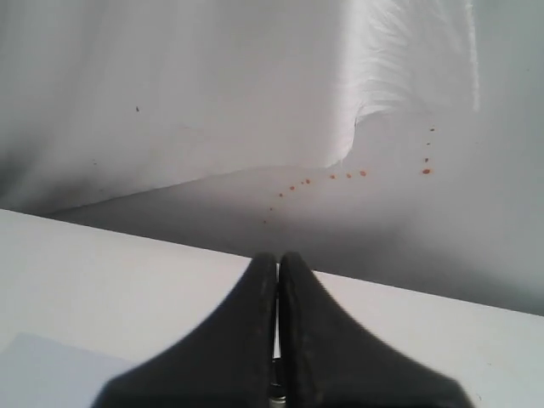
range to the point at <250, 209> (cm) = 68
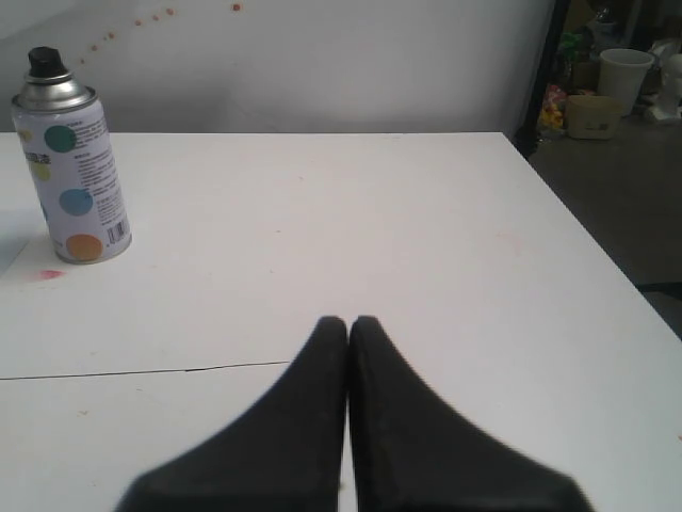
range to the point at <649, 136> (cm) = 263
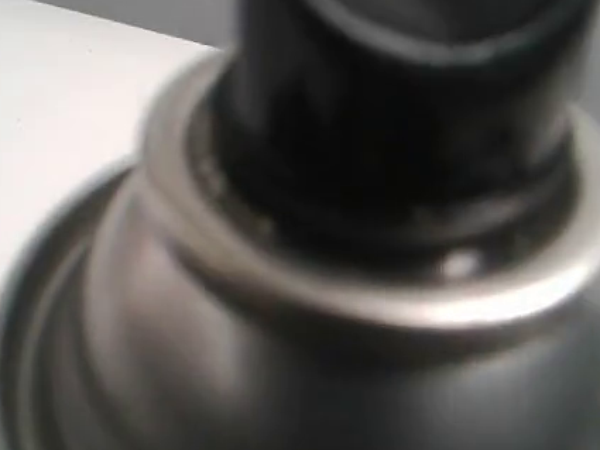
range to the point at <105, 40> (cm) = 35
